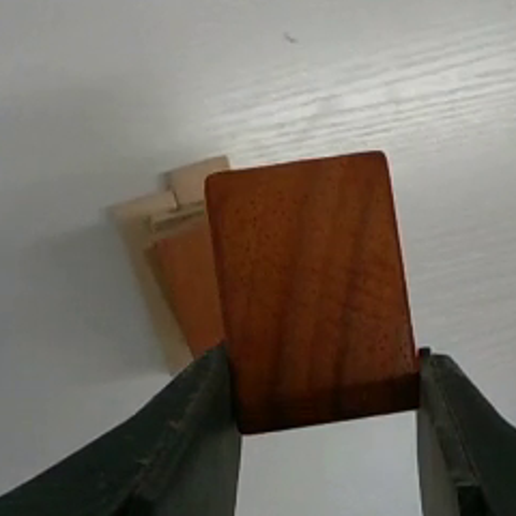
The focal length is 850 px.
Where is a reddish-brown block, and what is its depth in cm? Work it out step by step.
Position in the image: (304, 233)
Opposite edges: (293, 163), (331, 421)
Span in the image = √((331 - 293)² + (421 - 163)²) = 261 px
Real span ≈ 4.4 cm
Distance from the camera = focal length × real span / span in the image = 850 × 4.4 / 261 = 14.3 cm
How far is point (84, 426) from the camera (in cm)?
35.1
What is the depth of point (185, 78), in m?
0.34
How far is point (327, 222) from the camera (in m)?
0.14
